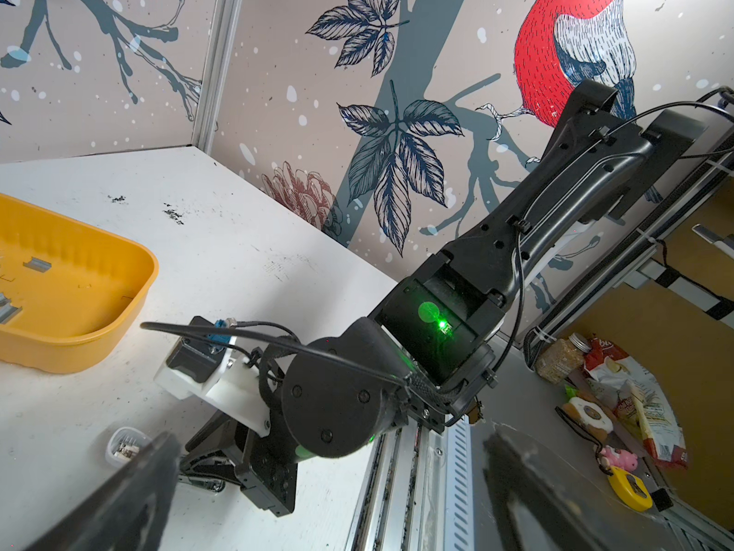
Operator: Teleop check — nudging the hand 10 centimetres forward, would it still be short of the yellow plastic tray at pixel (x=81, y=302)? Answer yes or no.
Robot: Yes.
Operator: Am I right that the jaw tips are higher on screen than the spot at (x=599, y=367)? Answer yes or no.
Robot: No.
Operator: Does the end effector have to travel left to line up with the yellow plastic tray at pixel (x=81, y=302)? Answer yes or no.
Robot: Yes.
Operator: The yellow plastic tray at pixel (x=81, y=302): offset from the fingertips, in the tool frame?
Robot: Left by 30.2 centimetres / down by 12.0 centimetres / forward by 26.7 centimetres.
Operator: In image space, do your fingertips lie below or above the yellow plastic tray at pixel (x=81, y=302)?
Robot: Below.
